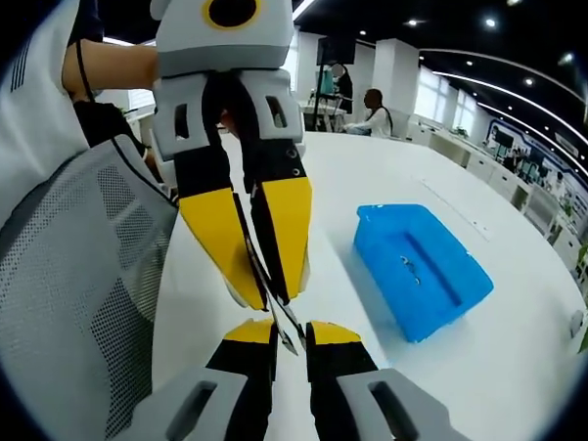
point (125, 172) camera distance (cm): 20.8
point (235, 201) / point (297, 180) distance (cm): 2.8
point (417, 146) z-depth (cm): 95.4
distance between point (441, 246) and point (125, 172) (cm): 44.3
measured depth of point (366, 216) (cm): 22.8
